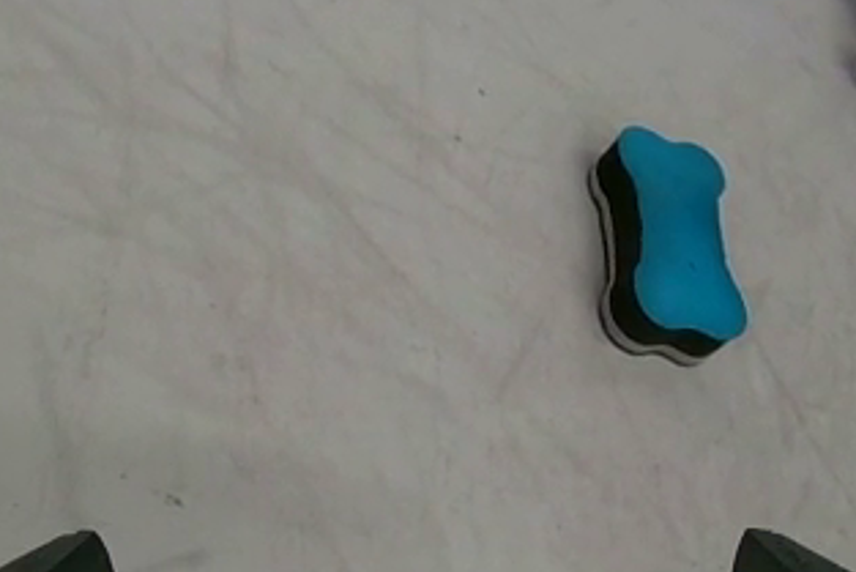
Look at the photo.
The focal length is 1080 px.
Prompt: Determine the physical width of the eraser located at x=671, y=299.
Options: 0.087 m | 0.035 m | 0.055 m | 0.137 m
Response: 0.035 m

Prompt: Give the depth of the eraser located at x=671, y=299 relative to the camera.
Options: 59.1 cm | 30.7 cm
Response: 30.7 cm

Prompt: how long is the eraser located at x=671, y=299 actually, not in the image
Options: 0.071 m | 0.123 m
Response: 0.071 m

